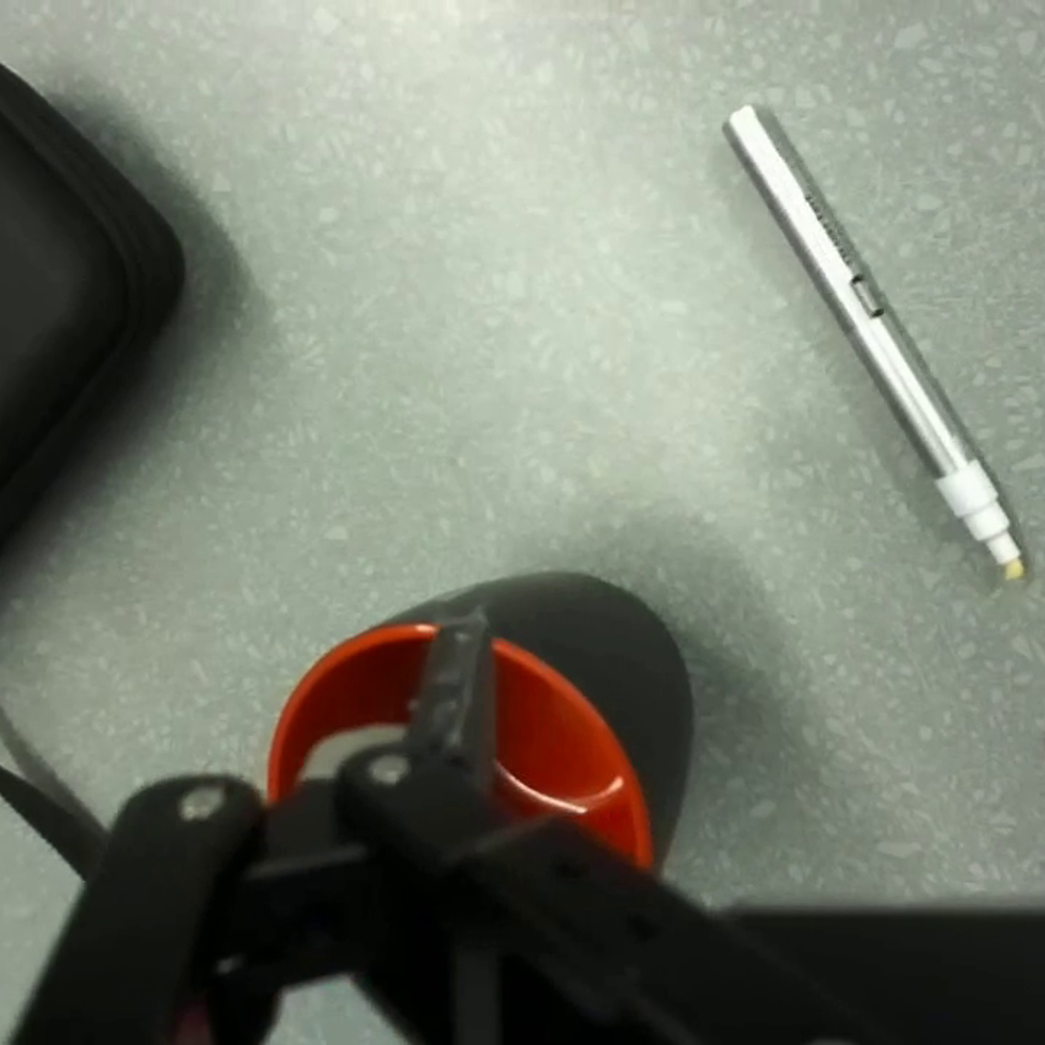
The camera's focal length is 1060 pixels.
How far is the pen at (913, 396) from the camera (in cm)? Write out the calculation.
Actual size ~ 13.3 cm
Opposite edges: (741, 109), (1022, 577)
Apparent size = sqrt((1022 - 741)**2 + (577 - 109)**2) = 546 px
Distance from the camera = focal length * actual size / apparent size = 1060 * 13.3 / 546 = 25.8 cm
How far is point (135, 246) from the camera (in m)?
0.286
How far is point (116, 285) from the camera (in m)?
0.280
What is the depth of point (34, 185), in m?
0.276
